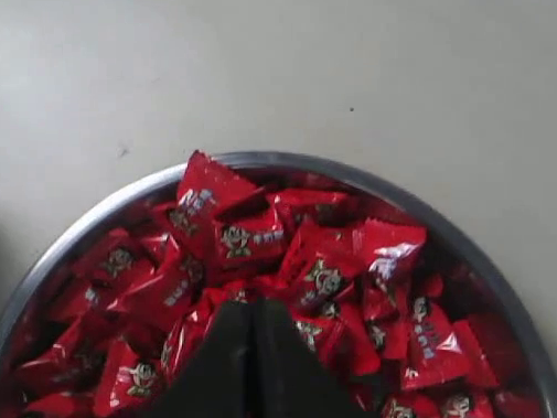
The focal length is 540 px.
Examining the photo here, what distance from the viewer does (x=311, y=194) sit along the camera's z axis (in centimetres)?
24.4

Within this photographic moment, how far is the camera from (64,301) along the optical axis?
9.62 inches

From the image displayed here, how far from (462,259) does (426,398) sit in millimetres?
59

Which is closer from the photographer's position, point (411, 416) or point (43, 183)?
point (411, 416)

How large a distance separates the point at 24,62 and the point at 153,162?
0.336 ft

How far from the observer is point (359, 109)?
0.28 m

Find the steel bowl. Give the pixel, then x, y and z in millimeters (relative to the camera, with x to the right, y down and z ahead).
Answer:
[268,158], at (-4, -23, 242)

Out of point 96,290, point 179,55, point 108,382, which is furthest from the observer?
point 179,55

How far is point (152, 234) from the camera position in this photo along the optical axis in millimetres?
253

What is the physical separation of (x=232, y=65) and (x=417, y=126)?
0.10 metres

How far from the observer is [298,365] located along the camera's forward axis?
8.9 centimetres

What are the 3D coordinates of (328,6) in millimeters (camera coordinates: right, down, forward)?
(27, -113, 302)

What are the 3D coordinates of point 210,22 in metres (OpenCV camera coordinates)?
(-0.039, -0.106, 0.305)

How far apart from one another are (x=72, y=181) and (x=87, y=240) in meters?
0.06

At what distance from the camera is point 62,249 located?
238 millimetres

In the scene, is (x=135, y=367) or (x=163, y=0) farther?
(x=163, y=0)

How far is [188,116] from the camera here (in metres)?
0.29

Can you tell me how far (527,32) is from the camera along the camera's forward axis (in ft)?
0.94
